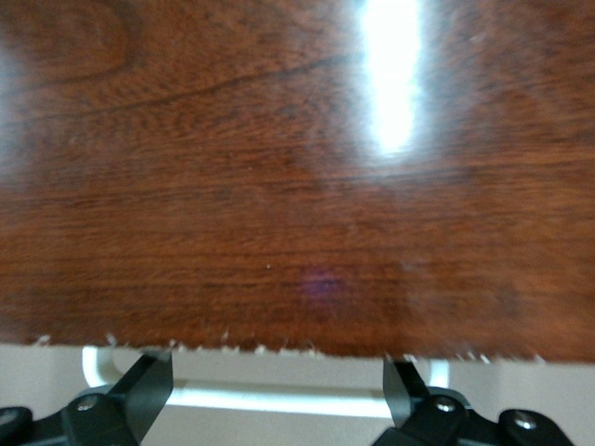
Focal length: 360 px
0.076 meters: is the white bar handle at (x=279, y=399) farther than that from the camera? Yes.
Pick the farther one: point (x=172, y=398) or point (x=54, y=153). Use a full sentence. Between point (x=172, y=398) and point (x=54, y=153), the object deeper in the scene is point (x=172, y=398).
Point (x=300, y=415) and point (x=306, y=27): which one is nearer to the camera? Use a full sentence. Of point (x=300, y=415) and point (x=306, y=27), the one in front from the camera's view is point (x=306, y=27).
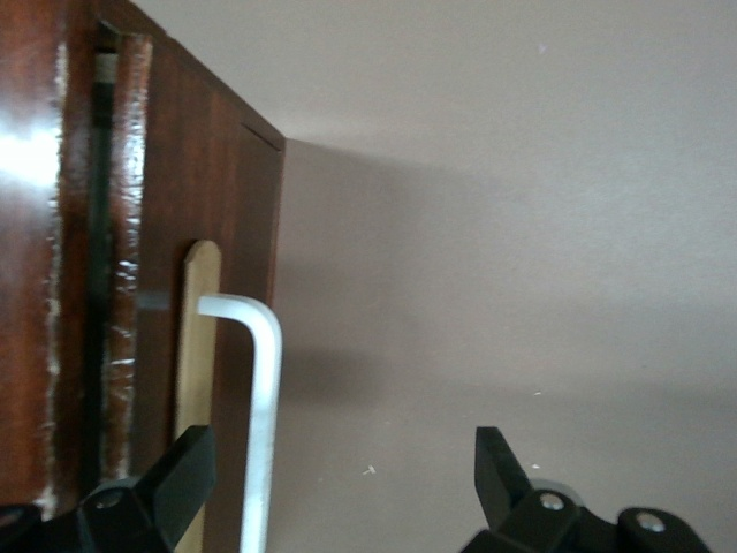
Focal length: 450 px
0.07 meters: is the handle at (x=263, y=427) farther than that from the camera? Yes.
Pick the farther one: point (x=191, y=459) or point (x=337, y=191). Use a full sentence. Between point (x=191, y=459) and point (x=337, y=191), the object deeper in the scene is point (x=337, y=191).
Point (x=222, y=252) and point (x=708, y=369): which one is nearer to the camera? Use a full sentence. Of point (x=222, y=252) and point (x=708, y=369), the one in front from the camera's view is point (x=222, y=252).
